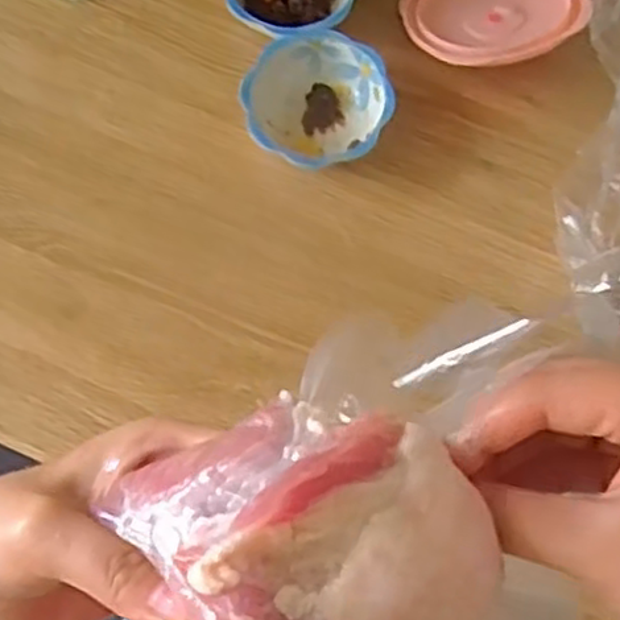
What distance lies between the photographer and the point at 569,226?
585 millimetres

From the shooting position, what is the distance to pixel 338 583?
214 mm

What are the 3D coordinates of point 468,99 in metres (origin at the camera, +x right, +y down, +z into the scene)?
(0.122, -0.162, 0.657)

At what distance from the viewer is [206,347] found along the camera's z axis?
57.2 centimetres

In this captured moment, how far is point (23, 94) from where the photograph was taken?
0.65 meters

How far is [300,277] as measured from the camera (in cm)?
59.8

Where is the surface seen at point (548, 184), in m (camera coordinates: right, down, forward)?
(0.174, -0.092, 0.629)

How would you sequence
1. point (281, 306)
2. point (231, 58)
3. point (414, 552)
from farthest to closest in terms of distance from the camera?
point (231, 58) → point (281, 306) → point (414, 552)

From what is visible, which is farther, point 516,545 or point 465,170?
point 465,170

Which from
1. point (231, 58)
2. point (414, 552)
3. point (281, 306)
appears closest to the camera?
point (414, 552)

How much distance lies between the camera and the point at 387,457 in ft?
0.75

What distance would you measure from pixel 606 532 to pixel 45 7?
23.42 inches

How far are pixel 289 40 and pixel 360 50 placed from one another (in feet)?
0.17

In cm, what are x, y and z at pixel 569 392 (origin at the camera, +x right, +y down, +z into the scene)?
(6.9, 2.2, 23.2)

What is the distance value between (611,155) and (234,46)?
11.71 inches

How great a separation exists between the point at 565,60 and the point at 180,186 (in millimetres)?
319

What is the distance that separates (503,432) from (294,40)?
1.454 ft

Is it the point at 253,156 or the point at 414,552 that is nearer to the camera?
the point at 414,552

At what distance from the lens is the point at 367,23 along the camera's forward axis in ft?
2.21

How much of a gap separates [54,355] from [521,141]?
380mm

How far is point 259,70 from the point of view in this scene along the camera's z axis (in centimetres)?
60.8

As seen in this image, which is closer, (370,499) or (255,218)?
(370,499)

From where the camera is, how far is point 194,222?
0.61m
